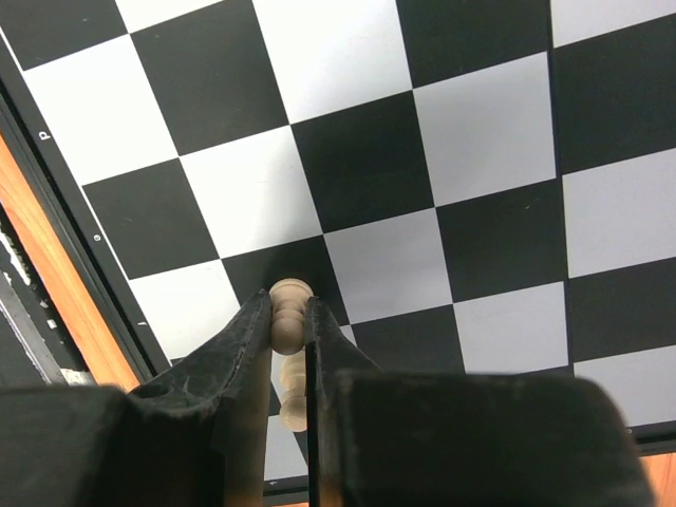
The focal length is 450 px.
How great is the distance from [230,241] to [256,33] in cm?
6.3

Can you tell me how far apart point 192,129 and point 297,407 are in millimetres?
92

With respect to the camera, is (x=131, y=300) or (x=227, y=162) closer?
(x=227, y=162)

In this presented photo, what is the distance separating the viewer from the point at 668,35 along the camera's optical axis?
0.120 m

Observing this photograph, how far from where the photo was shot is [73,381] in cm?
20.1

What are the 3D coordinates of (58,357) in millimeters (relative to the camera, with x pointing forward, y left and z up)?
(196, 126, -47)

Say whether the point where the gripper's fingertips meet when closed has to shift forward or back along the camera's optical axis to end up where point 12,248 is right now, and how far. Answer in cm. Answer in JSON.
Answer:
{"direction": "forward", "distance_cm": 2.4}

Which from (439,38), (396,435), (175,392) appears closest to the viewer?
(396,435)

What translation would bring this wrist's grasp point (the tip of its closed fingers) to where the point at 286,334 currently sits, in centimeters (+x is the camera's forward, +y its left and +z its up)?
(-1.9, -0.1, -0.6)

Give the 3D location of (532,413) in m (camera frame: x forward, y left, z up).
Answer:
(0.033, -0.014, -0.011)

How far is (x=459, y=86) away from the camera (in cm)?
12.6

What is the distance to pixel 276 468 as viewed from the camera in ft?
0.637

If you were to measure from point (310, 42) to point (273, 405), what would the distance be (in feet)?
0.429

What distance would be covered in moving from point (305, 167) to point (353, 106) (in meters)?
0.022

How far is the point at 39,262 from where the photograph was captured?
0.573 feet

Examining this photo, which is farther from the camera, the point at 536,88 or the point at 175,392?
the point at 536,88

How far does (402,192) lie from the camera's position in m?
0.139

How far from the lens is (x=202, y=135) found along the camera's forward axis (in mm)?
131

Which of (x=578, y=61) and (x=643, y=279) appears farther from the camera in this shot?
(x=643, y=279)

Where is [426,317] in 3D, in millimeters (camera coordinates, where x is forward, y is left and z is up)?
(158, -30, -22)

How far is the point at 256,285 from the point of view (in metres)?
0.154

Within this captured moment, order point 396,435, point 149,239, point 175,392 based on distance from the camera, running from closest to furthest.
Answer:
point 396,435 < point 175,392 < point 149,239

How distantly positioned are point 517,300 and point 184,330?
117 millimetres

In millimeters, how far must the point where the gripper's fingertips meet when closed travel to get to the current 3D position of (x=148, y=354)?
63

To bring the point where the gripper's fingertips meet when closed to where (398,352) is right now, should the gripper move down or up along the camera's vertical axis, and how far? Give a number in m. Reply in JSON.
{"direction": "down", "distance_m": 0.018}

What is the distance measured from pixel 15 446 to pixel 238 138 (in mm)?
113

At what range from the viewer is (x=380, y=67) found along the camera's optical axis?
0.123 m
